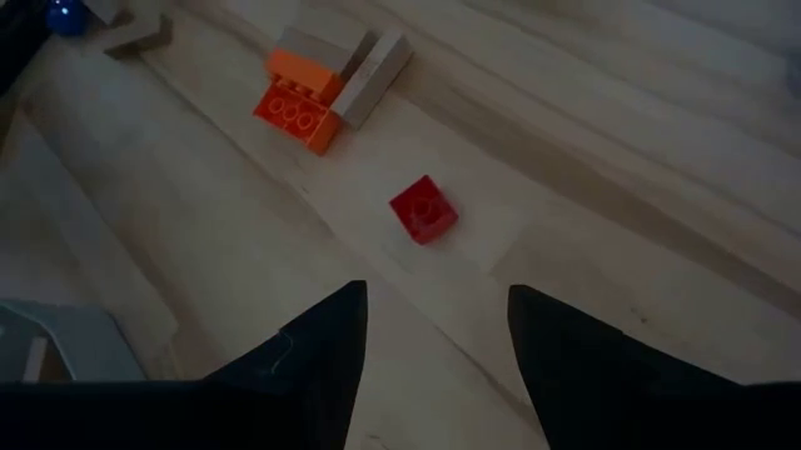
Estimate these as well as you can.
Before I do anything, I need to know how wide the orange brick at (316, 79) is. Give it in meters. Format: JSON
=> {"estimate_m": 0.024}
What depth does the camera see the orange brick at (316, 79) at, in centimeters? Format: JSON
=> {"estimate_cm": 29.9}
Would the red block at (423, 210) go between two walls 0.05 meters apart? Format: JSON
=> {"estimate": true}
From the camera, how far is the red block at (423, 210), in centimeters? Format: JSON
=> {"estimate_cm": 26.0}
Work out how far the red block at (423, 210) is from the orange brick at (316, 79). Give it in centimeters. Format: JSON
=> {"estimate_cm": 13.2}
